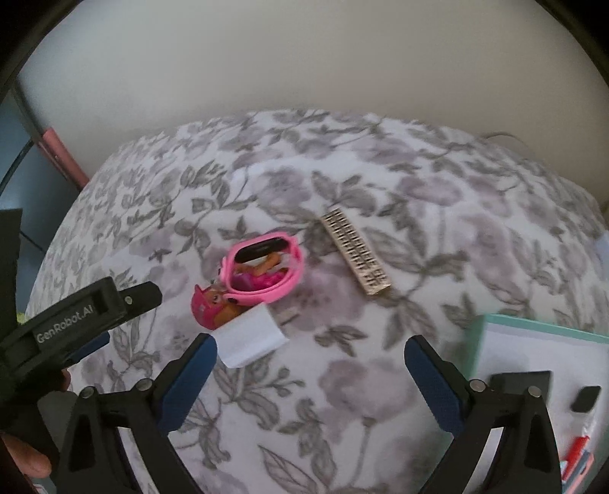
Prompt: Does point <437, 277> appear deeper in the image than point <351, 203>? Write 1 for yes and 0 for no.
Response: 0

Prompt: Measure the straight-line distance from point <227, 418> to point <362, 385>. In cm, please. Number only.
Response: 10.5

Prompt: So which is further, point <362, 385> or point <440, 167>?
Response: point <440, 167>

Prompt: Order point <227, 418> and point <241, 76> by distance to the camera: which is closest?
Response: point <227, 418>

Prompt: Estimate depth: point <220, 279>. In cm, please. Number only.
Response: 15.6

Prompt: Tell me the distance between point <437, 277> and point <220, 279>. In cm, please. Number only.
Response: 16.5

